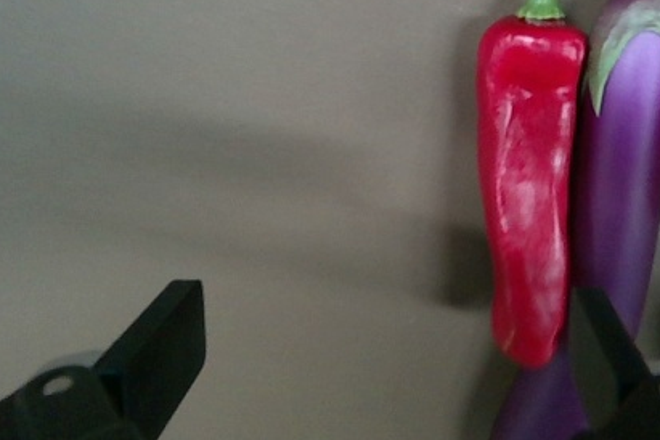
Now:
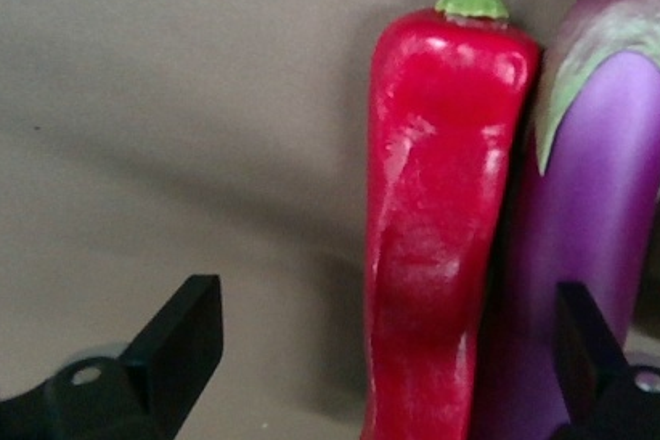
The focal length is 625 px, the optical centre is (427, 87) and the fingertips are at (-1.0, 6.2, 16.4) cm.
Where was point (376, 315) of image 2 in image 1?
[498, 219]
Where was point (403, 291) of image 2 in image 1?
[516, 201]
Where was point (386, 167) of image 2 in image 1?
[496, 122]
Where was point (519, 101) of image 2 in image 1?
[579, 70]
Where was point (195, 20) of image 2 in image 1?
[346, 38]
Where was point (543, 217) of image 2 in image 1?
[601, 143]
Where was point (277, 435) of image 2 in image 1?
[423, 324]
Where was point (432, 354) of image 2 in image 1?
[539, 239]
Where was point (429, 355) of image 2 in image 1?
[537, 240]
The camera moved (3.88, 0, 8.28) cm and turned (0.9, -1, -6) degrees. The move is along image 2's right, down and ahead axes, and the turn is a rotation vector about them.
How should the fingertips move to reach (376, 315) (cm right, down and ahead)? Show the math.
Match in image 1: (498, 219)
Lens distortion: small
Corrected for the turn = (498, 219) rotated by (-0.9, 1, 6) degrees = (495, 237)
Disparity in x = 495 − 376 = 119 px
Pixels from centre = 495 − 427 = 68 px
Depth = (focal length × move right − pixels from centre × move ahead) ÷ disparity = (625 × 3.88 − 68 × 8.28) ÷ 119 = (2425 − 563.04) ÷ 119 = 1861.96 ÷ 119 = 15.6 cm
Right of the camera = (x − centre x) × depth ÷ focal length = (376 − 427) × 15.6 ÷ 625 = -1.3 cm
Down from the camera = (y − centre y) × depth ÷ focal length = (315 − 87) × 15.6 ÷ 625 = 5.7 cm
From the fingertips = (right, down, depth) − fingertips = (-1.3, 5.7, 15.6) − (-1.0, 6.2, 16.4) = (-0.3, -0.5, -0.8) cm
If I closed now, would that point be between the fingertips? yes
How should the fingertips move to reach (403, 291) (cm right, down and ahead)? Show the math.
Match in image 1: (516, 201)
Lens distortion: small
Corrected for the turn = (516, 201) rotated by (-0.9, 1, 6) degrees = (514, 221)
Disparity in x = 514 − 403 = 111 px
Pixels from centre = 514 − 427 = 87 px
Depth = (focal length × move right − pixels from centre × move ahead) ÷ disparity = (625 × 3.88 − 87 × 8.28) ÷ 111 = (2425 − 720.36) ÷ 111 = 1704.64 ÷ 111 = 15.4 cm
Right of the camera = (x − centre x) × depth ÷ focal length = (403 − 427) × 15.4 ÷ 625 = -0.6 cm
Down from the camera = (y − centre y) × depth ÷ focal length = (291 − 87) × 15.4 ÷ 625 = 5.0 cm
From the fingertips = (right, down, depth) − fingertips = (-0.6, 5.0, 15.4) − (-1.0, 6.2, 16.4) = (0.4, -1.2, -1.0) cm
If I closed now, would that point be between the fingertips? maybe
